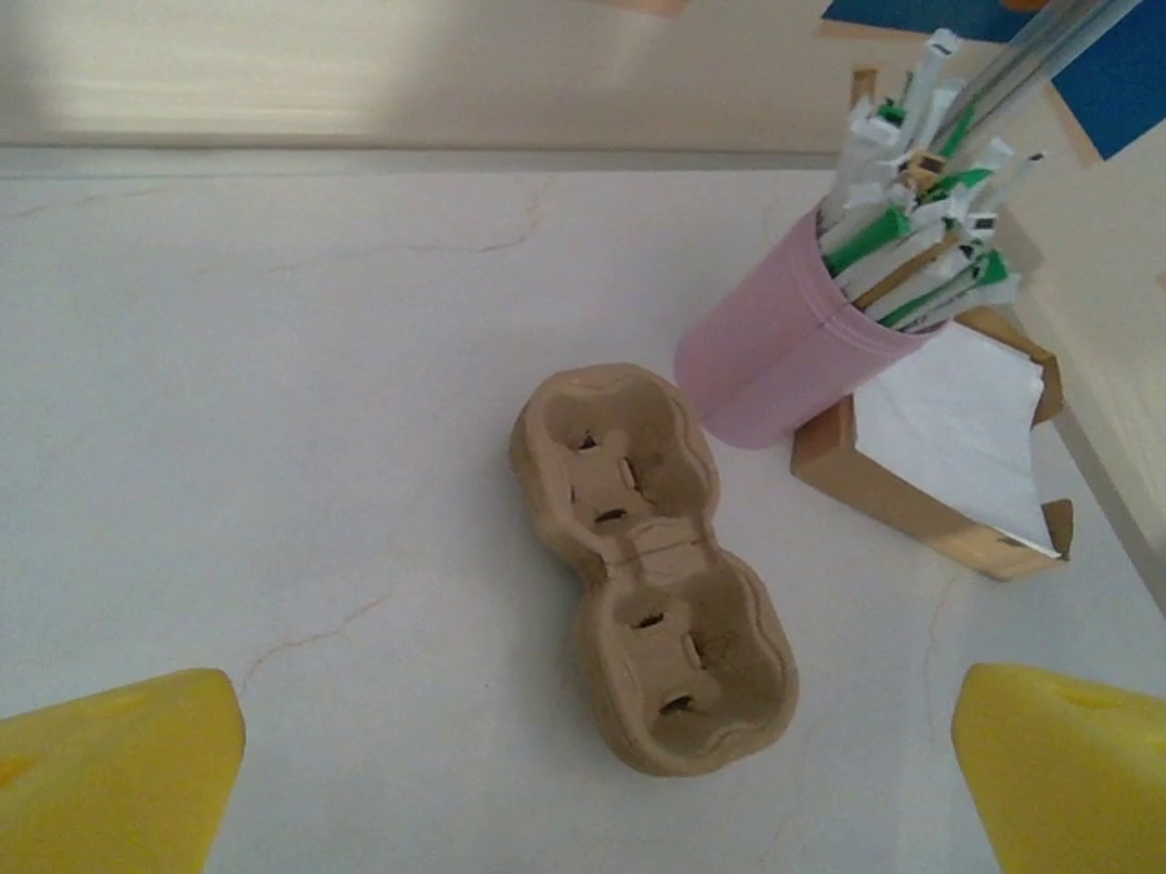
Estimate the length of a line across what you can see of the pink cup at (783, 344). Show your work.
Actual size ≈ 9.4 cm
Opposite edges: (735, 290), (834, 401)
Apparent size = sqrt((834 - 735)^2 + (401 - 290)^2) = 149 px
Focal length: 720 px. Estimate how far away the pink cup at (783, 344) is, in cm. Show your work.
Depth = focal length * actual size / apparent size = 720 * 9.4 / 149 = 45.4 cm
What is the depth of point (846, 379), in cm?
43.0
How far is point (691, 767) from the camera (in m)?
0.33
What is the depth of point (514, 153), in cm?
55.7
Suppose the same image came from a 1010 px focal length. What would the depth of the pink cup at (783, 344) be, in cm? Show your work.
Depth = focal length * actual size / apparent size = 1010 * 9.4 / 149 = 63.7 cm
